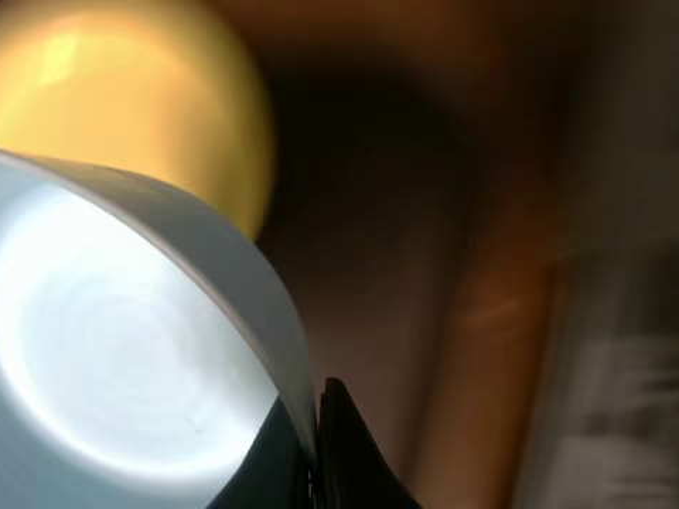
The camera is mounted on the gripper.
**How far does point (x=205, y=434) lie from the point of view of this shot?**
Approximately 13 cm.

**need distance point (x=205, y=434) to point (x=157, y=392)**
Approximately 2 cm.

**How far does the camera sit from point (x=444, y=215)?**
Approximately 24 cm.

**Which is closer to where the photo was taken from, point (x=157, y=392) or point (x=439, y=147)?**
Point (x=157, y=392).

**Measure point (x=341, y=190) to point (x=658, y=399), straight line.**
Approximately 19 cm.

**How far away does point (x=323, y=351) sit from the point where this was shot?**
Approximately 24 cm.

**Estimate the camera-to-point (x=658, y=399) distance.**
Approximately 24 cm.

